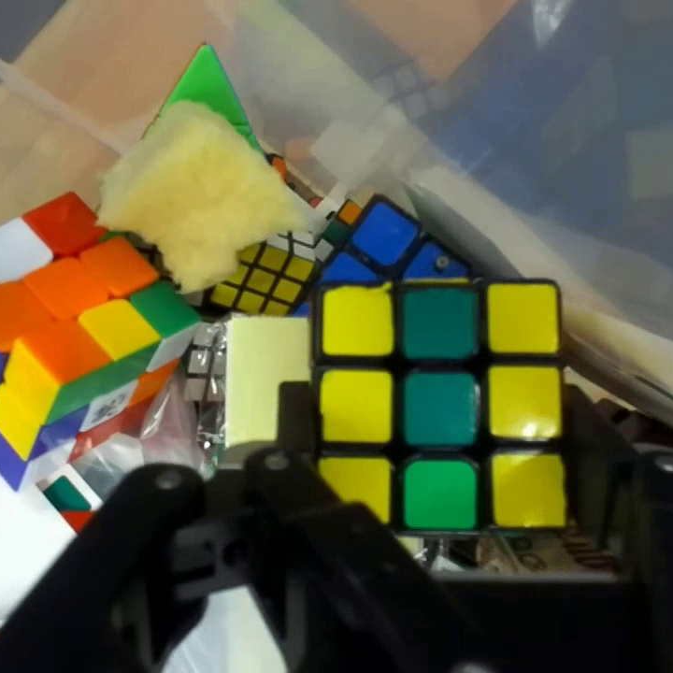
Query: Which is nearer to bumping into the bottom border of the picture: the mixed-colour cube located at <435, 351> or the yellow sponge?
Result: the mixed-colour cube
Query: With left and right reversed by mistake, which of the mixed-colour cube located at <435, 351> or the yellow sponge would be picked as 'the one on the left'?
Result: the mixed-colour cube
